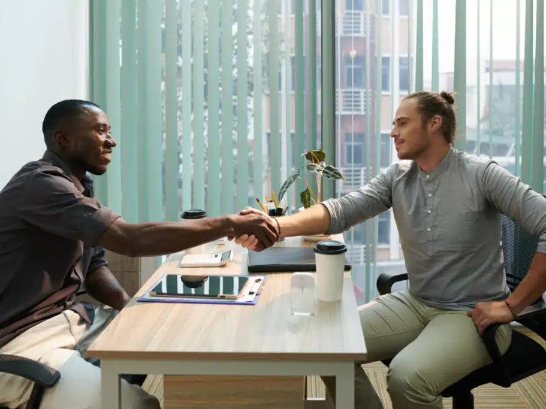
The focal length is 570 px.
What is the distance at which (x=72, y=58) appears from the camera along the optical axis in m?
2.95

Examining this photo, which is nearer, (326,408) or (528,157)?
(326,408)

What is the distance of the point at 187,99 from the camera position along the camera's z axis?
305 cm

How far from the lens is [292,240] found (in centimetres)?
225

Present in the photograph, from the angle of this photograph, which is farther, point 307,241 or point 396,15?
point 396,15

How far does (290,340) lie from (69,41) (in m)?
2.31

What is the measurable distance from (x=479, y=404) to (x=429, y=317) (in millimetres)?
811

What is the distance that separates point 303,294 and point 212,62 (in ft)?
6.21

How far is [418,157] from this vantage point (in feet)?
6.42

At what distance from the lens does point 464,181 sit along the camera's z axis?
6.12 feet

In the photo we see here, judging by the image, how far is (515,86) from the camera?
3.02 m

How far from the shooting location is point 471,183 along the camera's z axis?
185 cm

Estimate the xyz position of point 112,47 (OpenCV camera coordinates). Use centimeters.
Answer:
(-86, -85, 302)

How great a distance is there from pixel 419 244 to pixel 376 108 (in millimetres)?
1352

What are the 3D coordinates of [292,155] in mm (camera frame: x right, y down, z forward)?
(105, -266, 3103)

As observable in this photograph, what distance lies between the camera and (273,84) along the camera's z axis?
3034mm

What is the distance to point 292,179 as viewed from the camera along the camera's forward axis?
2.47m

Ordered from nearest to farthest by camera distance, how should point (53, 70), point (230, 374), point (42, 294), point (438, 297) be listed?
point (230, 374)
point (42, 294)
point (438, 297)
point (53, 70)

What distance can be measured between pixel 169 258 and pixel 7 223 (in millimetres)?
575

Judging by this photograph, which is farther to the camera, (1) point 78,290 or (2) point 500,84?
(2) point 500,84

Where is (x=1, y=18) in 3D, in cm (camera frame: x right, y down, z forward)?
(-107, -73, 222)

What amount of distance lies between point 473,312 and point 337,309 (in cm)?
50

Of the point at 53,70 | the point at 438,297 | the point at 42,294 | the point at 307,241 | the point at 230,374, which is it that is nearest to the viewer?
the point at 230,374
